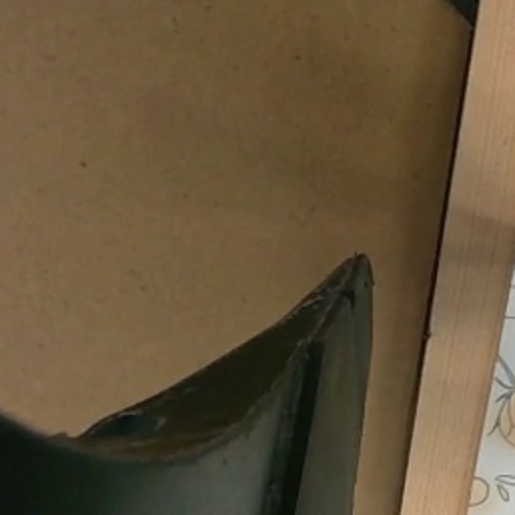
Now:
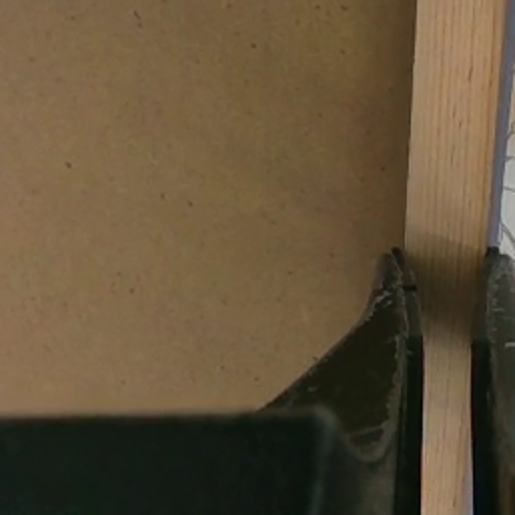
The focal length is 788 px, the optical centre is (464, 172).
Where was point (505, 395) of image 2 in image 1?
on the gripper
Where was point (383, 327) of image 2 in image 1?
on the gripper
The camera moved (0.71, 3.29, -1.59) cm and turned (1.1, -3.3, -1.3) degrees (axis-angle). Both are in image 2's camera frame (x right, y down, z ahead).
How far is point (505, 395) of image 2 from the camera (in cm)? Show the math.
Match in image 1: it moves with the camera, so can't triangulate
Estimated depth: about 8.2 cm
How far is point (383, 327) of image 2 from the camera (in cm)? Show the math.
Match in image 1: it moves with the camera, so can't triangulate
Estimated depth: about 10.5 cm
